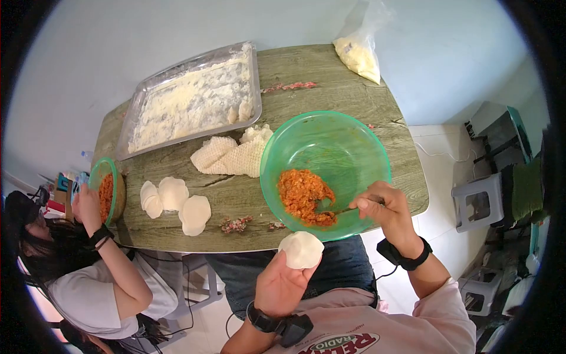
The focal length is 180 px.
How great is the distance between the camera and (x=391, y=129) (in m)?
0.394

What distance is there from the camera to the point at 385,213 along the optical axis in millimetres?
213

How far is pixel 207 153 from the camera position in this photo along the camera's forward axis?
1.230 ft

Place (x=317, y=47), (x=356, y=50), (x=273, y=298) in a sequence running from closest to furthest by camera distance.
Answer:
1. (x=273, y=298)
2. (x=356, y=50)
3. (x=317, y=47)

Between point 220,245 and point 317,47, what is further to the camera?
point 317,47

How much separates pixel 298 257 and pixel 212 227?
202mm

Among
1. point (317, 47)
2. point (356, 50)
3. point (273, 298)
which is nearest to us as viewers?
point (273, 298)

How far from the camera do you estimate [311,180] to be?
13.17 inches

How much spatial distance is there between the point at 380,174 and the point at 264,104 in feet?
1.060

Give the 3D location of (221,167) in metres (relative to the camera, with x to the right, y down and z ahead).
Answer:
(-0.124, -0.004, 0.377)

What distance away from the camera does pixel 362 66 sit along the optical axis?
42.8cm

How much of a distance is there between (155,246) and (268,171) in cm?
35.3

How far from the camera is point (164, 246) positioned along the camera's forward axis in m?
0.347

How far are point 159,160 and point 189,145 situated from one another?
10.5 centimetres

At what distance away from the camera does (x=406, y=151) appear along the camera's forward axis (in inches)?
14.75

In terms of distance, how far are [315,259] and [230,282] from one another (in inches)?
12.79

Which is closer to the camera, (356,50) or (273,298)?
(273,298)

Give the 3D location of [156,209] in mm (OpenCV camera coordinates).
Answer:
(-312, 101, 376)

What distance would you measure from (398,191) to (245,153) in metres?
0.280

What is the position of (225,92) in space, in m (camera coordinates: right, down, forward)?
(-0.152, -0.221, 0.467)

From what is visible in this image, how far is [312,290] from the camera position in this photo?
1.141 ft

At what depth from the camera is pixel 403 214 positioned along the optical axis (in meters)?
0.201
